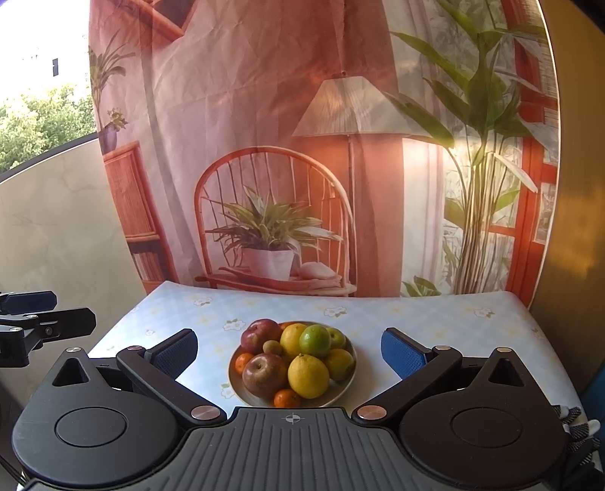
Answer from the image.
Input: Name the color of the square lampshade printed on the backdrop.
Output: The lampshade isn't square; it's a flared cone shape, and it's cream-colored.
Input: I want to know how far pixel (x=434, y=190) is from the camera. Roughly is fine.
Output: Estimated at 53 centimetres.
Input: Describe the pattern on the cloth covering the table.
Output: The pale cloth has a faint checked pattern with small scattered flowers.
Input: I need to know: is pixel (x=188, y=192) nearer the camera than the plate @ (x=342, y=390) is? Return a boolean.
Output: False
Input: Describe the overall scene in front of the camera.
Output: A dish of assorted fruit sits on a table covered with a pale cloth, with dark gripper parts in the foreground. Behind it hangs a large printed backdrop showing a reddish room with a chair, a lamp and potted plants. Green foliage is visible beyond a low wall on the left.
